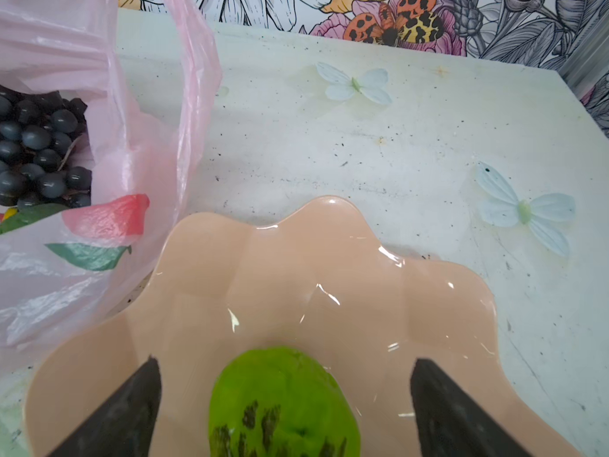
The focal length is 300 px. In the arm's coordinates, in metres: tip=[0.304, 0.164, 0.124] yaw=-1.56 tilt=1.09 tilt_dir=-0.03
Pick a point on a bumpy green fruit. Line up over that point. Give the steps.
Bumpy green fruit: pixel (311, 420)
Spot straight below the gripper: (280, 392)
Error right in the picture ≈ 0.014 m
Error up in the picture ≈ -0.010 m
Picture right, in the arm's axes = (cos(yaw), sin(yaw)) = (cos(-1.56), sin(-1.56)) = (0.011, -1.000)
Picture up, in the arm's axes = (-sin(yaw), cos(yaw)) = (1.000, 0.011)
Move = error right × picture right + error up × picture up = 0.014 × (0.011, -1.000) + (-0.010) × (1.000, 0.011) = (-0.010, -0.014) m
New position = tip + move = (0.304, 0.164) + (-0.010, -0.014) = (0.294, 0.150) m
Length of the move = √((-0.010)² + (-0.014)²) = 0.017 m
Lined up already (within 0.02 m)? 0.017 < 0.02, so yes
